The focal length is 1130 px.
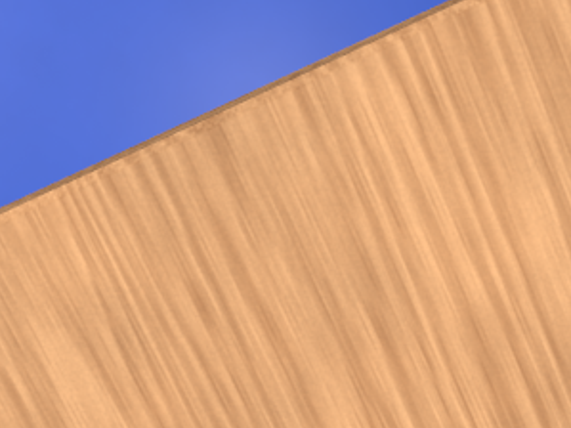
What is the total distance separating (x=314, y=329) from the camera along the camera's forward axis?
0.701 feet

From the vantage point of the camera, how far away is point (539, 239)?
21.1 centimetres

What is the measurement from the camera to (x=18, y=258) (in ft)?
0.694

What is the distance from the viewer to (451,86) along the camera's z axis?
206 mm

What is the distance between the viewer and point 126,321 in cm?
21.3

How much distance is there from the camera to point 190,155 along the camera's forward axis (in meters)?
0.208

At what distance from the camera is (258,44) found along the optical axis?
1025 mm
